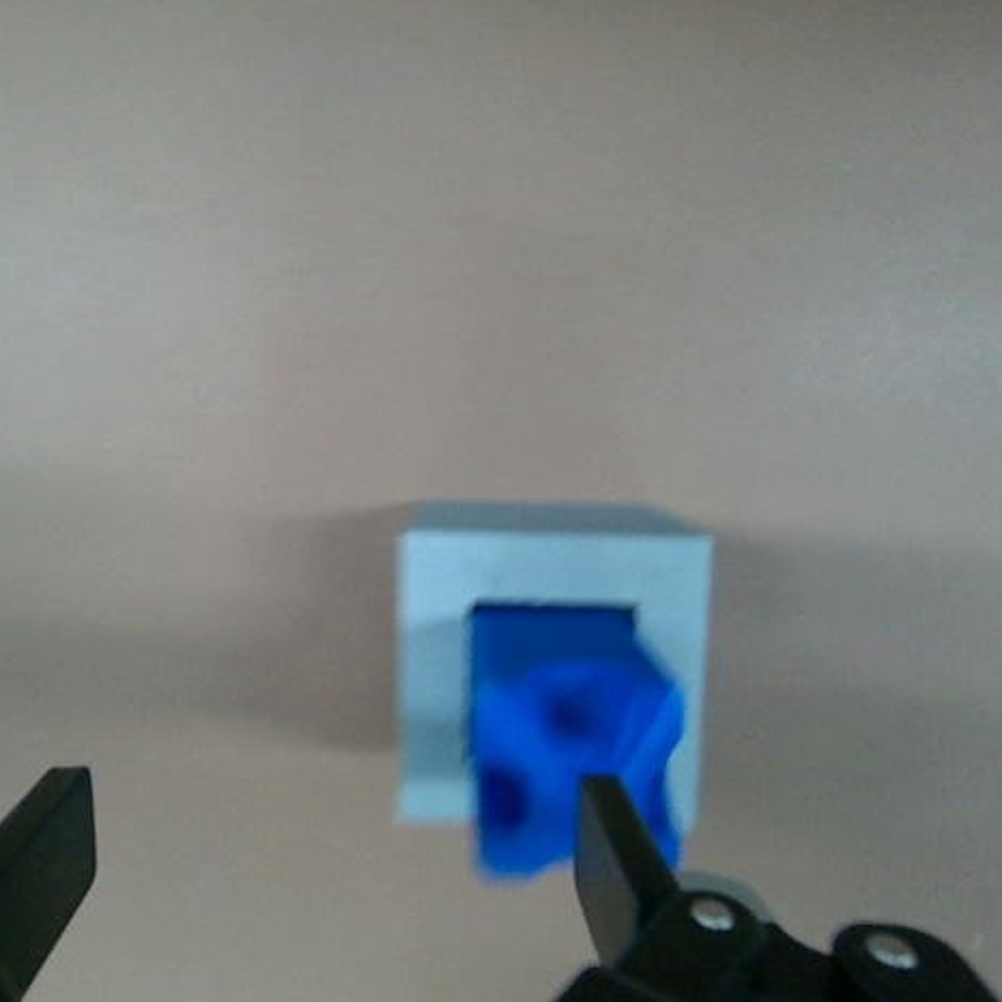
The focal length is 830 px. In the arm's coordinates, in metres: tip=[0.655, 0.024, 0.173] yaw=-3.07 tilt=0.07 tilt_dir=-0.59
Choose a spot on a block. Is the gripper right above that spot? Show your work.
Block: pixel (553, 560)
Going straight down, the gripper lands at: (402, 583)
Error right in the picture ≈ 0.050 m
Error up in the picture ≈ 0.022 m
Picture right, in the arm's axes = (cos(yaw), sin(yaw)) = (cos(-3.07), sin(-3.07)) = (-0.997, -0.072)
Picture up, in the arm's axes = (-sin(yaw), cos(yaw)) = (0.072, -0.997)
Move = error right × picture right + error up × picture up = 0.050 × (-0.997, -0.072) + 0.022 × (0.072, -0.997) = (-0.048, -0.026) m
New position = tip + move = (0.655, 0.024) + (-0.048, -0.026) = (0.607, -0.002) m
Length of the move = √((-0.048)² + (-0.026)²) = 0.055 m
Lined up (within 0.02 m)? 0.055 ≥ 0.02, so no
